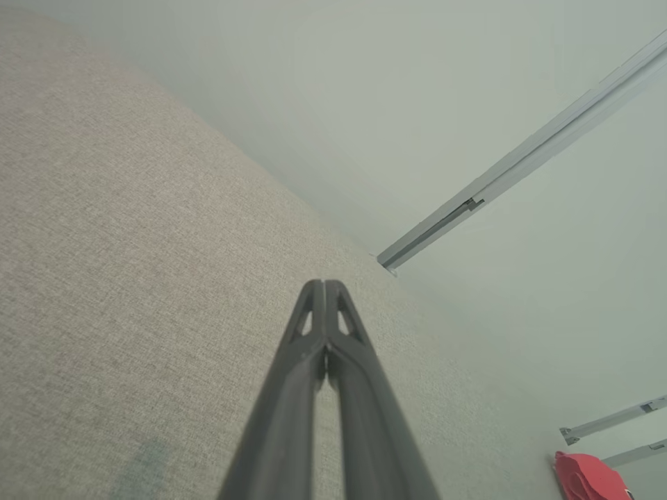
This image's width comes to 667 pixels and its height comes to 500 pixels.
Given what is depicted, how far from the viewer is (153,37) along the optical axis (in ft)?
2.00

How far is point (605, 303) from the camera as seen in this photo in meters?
0.86

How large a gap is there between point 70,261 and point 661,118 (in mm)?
932

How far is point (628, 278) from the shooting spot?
0.82 m

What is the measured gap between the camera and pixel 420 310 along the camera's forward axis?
0.48 m

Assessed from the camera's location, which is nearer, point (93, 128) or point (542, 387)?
point (93, 128)

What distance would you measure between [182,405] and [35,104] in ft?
0.80

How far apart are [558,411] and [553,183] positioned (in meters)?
0.84

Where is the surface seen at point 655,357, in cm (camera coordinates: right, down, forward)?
(94.7, 31.7, 93.8)

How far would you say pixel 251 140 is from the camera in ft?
2.31

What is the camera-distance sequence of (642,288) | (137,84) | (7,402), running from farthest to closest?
(642,288), (137,84), (7,402)

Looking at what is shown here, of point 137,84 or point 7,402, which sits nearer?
point 7,402

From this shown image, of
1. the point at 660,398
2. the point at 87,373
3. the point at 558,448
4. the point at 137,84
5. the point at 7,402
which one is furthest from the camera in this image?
the point at 660,398

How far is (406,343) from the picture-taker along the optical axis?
386 mm

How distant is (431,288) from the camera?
89.1cm

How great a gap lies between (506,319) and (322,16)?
33.08 inches

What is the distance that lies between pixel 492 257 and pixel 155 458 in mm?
826

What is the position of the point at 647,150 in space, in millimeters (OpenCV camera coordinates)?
(634, -202, 661)

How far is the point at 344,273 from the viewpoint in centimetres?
39.1

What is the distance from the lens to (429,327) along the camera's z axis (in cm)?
46.5

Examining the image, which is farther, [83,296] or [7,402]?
[83,296]

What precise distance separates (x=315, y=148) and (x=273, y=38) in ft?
0.67

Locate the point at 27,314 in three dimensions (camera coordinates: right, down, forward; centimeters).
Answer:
(-14.7, 3.1, 15.6)
